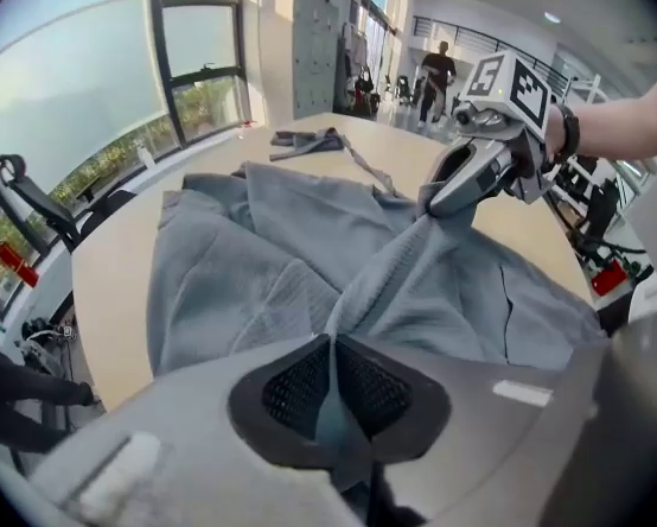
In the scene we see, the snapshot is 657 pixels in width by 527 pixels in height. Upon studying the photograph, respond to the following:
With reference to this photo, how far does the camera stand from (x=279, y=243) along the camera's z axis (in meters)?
0.199

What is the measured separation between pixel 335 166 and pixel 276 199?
7.08 inches

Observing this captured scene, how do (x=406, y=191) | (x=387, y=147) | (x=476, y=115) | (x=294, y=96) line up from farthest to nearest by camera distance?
(x=294, y=96), (x=387, y=147), (x=406, y=191), (x=476, y=115)

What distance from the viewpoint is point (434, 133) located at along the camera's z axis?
2.475 metres

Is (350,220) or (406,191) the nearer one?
(350,220)

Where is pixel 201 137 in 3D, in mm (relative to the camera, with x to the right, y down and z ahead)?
(-1355, -1305, 1379)

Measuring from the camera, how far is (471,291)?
183 mm

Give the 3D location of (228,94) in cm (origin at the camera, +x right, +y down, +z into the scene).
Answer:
(-114.4, -187.8, 135.0)

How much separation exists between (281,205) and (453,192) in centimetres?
20.7

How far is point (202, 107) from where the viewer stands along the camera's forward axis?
122.1 centimetres

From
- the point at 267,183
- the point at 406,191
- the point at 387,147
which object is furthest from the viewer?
the point at 387,147

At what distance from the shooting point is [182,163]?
1180 millimetres

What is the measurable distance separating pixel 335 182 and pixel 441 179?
143 millimetres

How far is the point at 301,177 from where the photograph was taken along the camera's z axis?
0.245 m

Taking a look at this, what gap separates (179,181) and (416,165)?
555 millimetres

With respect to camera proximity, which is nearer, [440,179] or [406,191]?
[440,179]

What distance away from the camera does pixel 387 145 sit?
17.86 inches

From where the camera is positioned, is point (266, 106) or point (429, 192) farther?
point (266, 106)

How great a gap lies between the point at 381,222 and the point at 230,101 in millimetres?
2482

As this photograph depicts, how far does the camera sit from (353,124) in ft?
1.850

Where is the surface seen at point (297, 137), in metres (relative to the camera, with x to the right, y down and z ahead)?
(-0.077, -0.305, 0.370)

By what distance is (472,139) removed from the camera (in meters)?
0.150

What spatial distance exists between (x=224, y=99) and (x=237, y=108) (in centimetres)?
21.6
